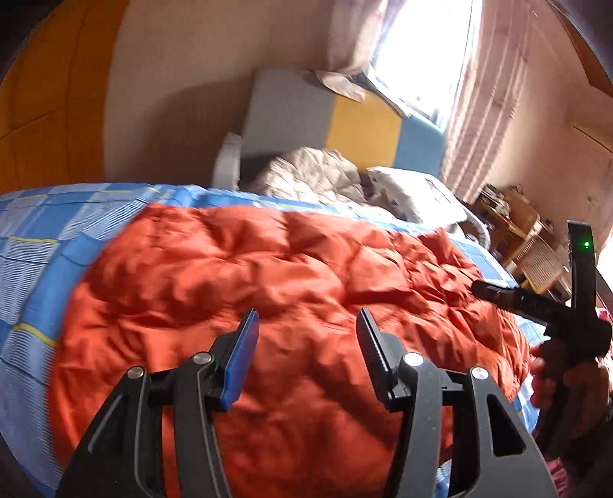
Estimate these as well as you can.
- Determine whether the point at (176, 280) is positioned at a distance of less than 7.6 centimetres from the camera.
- No.
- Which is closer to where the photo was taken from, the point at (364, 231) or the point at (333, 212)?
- The point at (364, 231).
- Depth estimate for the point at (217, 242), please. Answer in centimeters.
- 20.1 centimetres.
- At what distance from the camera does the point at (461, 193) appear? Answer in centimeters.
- 144.1 centimetres.
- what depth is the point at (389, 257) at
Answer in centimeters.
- 24.4 centimetres.
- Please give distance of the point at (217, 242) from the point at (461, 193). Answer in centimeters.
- 181.7 centimetres.
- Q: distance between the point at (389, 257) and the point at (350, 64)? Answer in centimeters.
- 106.8 centimetres.
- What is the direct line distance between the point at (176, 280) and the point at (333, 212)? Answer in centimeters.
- 37.0 centimetres.
